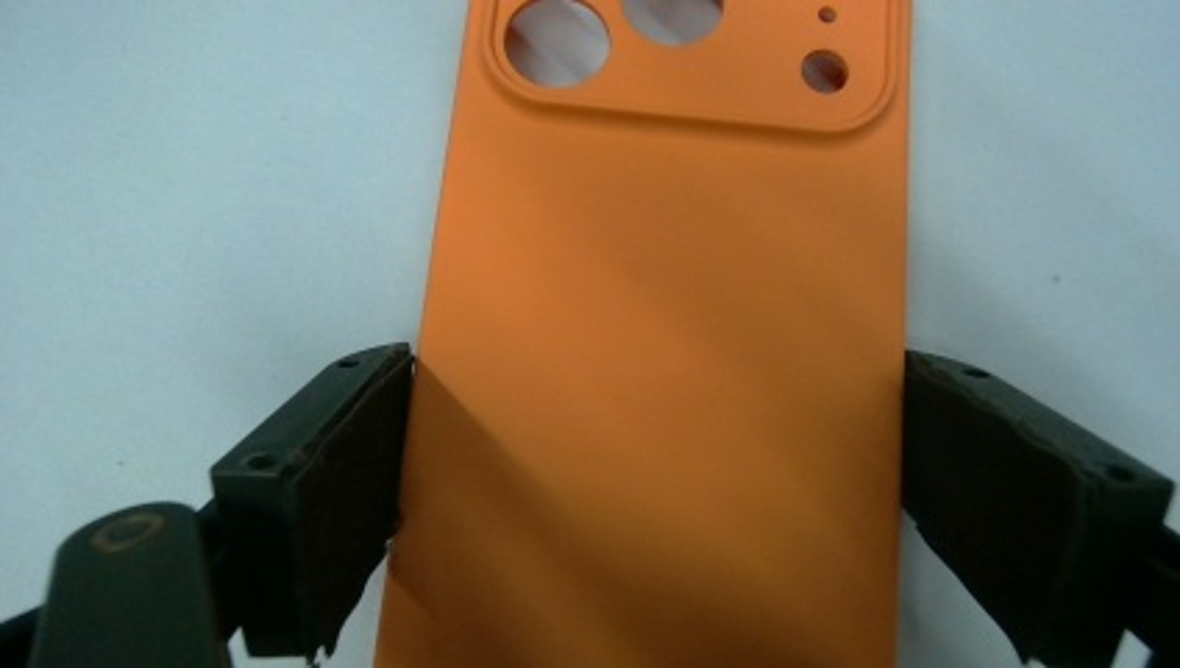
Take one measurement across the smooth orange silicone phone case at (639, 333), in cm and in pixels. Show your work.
Physical size ≈ 6.5 cm
Edges: (425, 329), (904, 339)
Apparent size = √((904 − 425)² + (339 − 329)²) = 479 px
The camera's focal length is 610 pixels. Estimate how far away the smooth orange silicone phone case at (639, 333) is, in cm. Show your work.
Depth = focal length × physical size / apparent size = 610 × 6.5 / 479 = 8.3 cm
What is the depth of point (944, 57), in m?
0.110
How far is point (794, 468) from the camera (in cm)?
7.8
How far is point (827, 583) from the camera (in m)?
0.076
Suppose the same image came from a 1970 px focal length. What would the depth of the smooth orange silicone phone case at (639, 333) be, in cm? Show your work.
Depth = focal length × physical size / apparent size = 1970 × 6.5 / 479 = 26.7 cm
